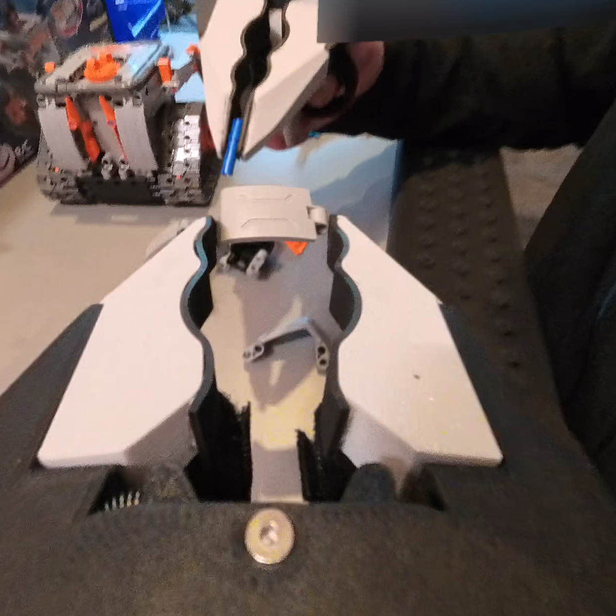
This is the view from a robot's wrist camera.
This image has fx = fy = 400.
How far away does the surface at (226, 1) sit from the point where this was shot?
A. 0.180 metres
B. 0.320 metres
A
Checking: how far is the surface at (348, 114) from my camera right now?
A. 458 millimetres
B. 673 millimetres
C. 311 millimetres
C
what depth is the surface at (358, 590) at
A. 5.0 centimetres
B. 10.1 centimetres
A
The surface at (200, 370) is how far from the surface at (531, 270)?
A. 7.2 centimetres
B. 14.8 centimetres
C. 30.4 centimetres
C
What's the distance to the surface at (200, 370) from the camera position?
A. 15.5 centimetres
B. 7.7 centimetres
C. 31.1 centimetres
B
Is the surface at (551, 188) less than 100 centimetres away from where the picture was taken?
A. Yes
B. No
A
